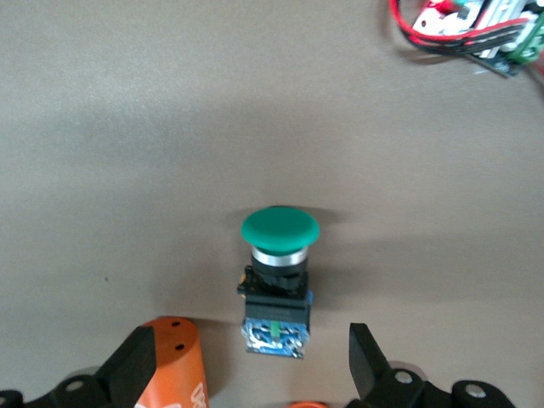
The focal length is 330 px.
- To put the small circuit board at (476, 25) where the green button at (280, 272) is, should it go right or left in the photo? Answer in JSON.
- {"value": "left"}
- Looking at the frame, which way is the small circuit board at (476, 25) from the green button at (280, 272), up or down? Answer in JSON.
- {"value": "up"}
